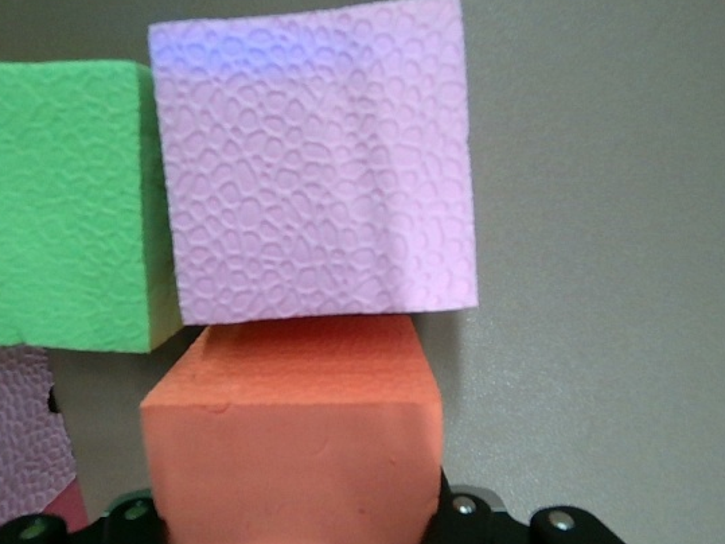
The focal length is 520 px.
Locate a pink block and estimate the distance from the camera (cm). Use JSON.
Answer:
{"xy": [319, 160], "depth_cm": 10.2}

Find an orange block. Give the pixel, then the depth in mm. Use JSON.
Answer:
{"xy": [297, 445], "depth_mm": 101}

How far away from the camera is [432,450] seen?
103 millimetres

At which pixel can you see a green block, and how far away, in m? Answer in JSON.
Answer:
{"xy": [36, 202], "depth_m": 0.106}

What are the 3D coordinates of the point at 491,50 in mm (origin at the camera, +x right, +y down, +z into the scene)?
(39, -68, 159)

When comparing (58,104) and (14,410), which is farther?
(14,410)

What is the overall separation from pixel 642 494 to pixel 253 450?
0.14m

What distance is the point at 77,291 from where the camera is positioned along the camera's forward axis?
0.354 feet

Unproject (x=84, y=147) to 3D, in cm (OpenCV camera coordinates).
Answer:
(-5.7, -2.6, 10.5)

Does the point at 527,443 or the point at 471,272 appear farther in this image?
the point at 527,443

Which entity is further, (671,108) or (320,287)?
(671,108)

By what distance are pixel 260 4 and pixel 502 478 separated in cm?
17.2

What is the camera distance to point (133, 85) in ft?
0.34

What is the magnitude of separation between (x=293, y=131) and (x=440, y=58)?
0.103 ft

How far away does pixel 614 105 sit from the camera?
0.16 metres

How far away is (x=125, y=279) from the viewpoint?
0.11 meters

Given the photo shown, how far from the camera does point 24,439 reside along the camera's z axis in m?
0.15

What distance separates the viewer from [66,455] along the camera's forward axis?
173 millimetres

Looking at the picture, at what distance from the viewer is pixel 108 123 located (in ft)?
0.34
